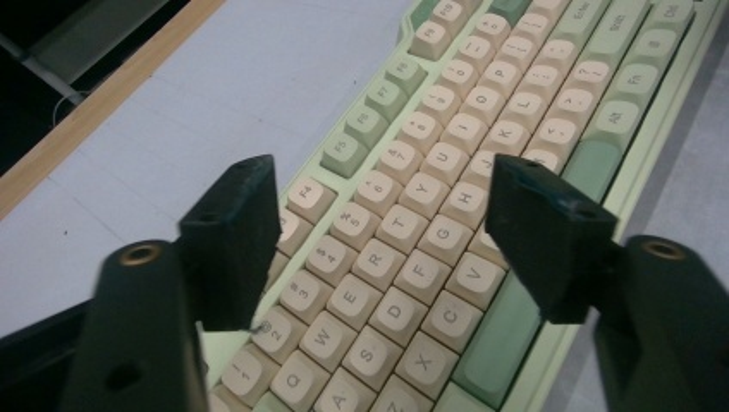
### Which is further into the scene, the green space bar at (499, 339) or the spot at (250, 62)?
spot at (250, 62)

### Tell me the distance from the viewpoint to the spot at (375, 378). In cm, please. Just the number.
13.6

### So how far away from us is the spot at (337, 88) in this picture in cm? Just the number.
26.2

### For the spot at (581, 242) and the spot at (219, 71), which is farther from the camera?
spot at (219, 71)

### In this picture, how far from the camera is the spot at (489, 340) in cm? Just the number.
13.3

### I'd like the distance from the camera to the spot at (124, 296). In cm, please. Just the number.
6.2

### How far is the spot at (489, 340) from the green space bar at (499, 339) in cm? Just the number.
0.4

